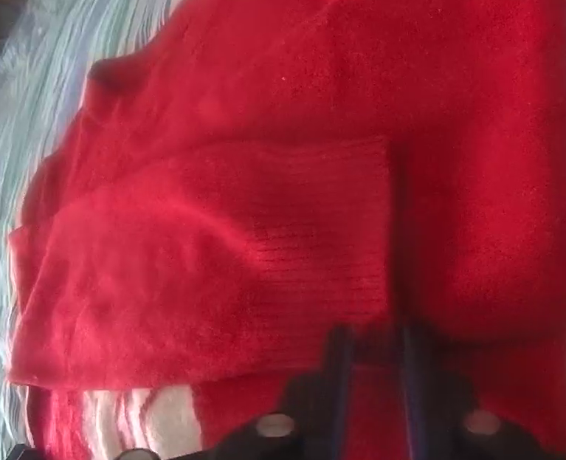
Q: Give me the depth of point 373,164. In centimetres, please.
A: 12.6 cm
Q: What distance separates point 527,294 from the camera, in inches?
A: 3.6 in
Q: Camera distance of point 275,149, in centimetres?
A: 14.9 cm
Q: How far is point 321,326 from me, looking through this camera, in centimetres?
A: 12.2 cm
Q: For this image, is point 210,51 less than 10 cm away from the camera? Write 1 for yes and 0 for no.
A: 0
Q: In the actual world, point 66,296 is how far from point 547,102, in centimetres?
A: 24.9 cm
